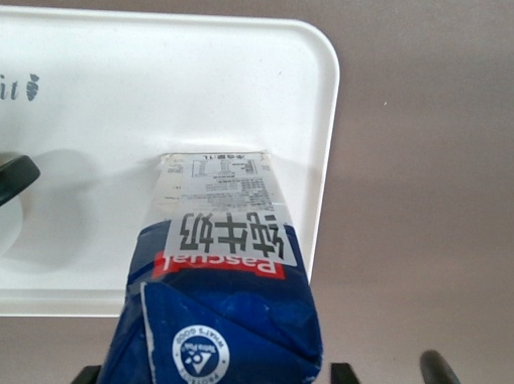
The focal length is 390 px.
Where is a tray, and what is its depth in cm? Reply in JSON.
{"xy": [94, 94], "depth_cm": 24.8}
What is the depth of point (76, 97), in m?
0.25
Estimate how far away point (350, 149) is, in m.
0.28
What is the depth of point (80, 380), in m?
0.14
